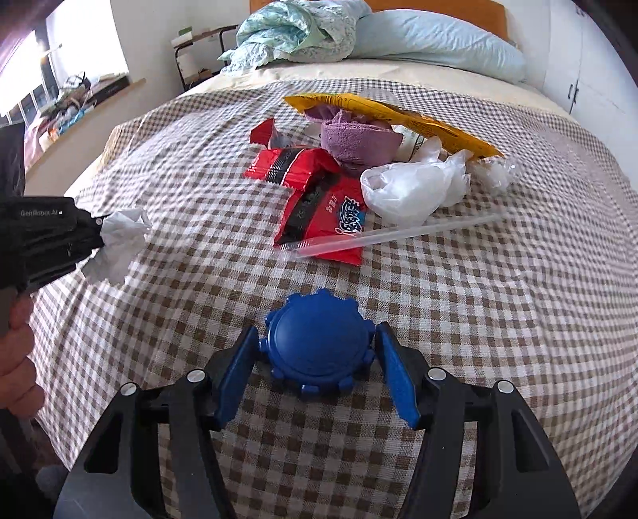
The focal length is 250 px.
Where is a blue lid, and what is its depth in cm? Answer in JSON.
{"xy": [318, 341], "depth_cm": 10.4}
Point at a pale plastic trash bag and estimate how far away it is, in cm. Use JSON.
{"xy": [404, 193], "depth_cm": 14.9}
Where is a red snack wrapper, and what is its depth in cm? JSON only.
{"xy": [291, 168], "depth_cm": 16.2}
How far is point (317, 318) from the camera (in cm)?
11.0
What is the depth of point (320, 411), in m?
0.098
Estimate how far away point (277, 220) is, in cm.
17.8
